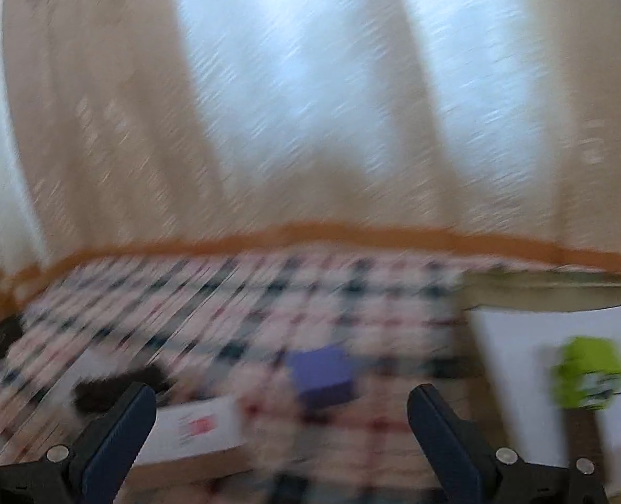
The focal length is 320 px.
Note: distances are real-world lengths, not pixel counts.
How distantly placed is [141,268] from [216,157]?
21.5 cm

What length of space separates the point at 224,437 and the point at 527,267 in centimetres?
37.2

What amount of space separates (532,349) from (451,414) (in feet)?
0.576

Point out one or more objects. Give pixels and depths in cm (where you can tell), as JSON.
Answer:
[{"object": "tray", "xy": [564, 284]}, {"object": "plaid tabletop", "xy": [329, 463], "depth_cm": 15.1}]

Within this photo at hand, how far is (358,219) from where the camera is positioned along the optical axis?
392mm

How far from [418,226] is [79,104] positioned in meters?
0.528

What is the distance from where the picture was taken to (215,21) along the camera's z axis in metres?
0.294

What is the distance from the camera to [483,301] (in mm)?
240

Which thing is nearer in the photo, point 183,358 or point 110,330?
point 183,358

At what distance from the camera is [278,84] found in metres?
0.357

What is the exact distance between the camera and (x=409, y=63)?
0.906 ft

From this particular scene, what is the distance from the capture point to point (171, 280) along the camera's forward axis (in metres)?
0.398

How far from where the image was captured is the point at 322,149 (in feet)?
1.239

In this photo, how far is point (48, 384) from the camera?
0.213 m

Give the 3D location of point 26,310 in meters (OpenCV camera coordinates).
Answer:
(-0.458, 0.078, 0.366)

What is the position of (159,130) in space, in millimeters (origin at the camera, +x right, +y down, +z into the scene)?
(-192, -167, 370)

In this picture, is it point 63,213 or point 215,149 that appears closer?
point 215,149

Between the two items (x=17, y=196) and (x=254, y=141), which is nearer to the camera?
(x=254, y=141)
